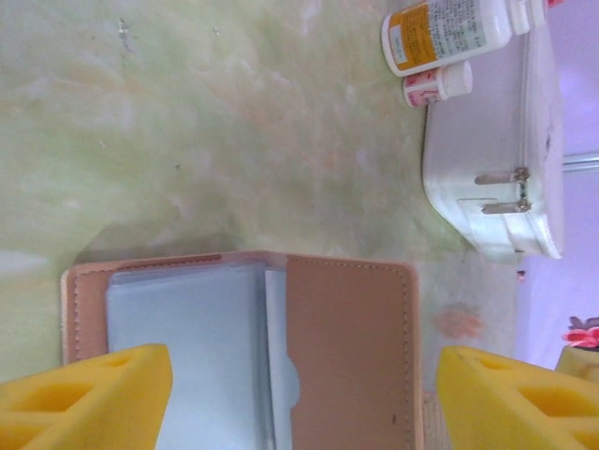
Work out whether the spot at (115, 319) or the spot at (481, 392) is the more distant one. The spot at (115, 319), I'd say.
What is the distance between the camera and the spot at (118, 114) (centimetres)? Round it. Maybe 13cm.
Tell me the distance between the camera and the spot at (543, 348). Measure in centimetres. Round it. Depth: 72cm.
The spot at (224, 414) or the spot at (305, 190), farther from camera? The spot at (305, 190) is deeper.
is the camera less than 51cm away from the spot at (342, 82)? yes
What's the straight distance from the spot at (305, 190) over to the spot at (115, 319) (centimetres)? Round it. Roughly 13cm.
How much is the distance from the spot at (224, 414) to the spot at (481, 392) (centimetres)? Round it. That's roughly 11cm.
